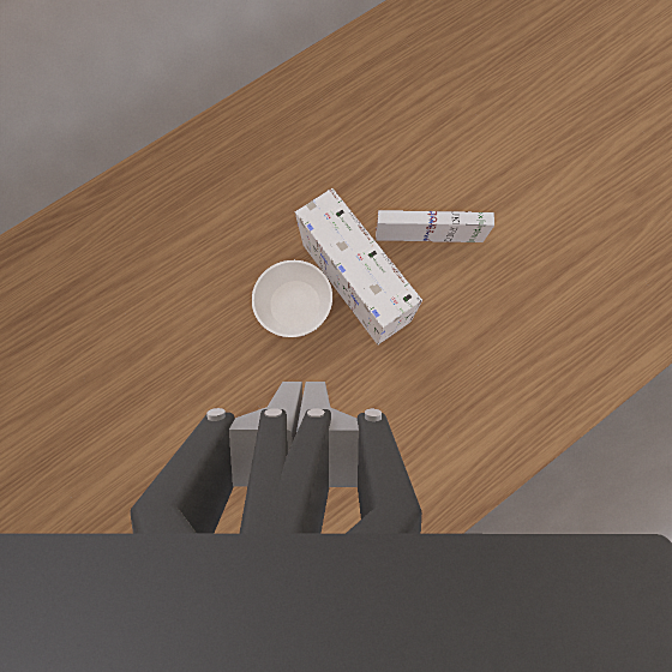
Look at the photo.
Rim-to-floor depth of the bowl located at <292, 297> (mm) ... 25 mm
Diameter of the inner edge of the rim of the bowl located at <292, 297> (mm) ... 91 mm
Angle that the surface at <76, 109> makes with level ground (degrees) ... 90°
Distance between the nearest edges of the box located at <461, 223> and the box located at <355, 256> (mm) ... 31 mm
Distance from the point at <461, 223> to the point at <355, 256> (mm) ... 145 mm
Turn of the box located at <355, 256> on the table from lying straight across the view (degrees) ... 55°
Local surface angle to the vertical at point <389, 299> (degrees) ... 90°
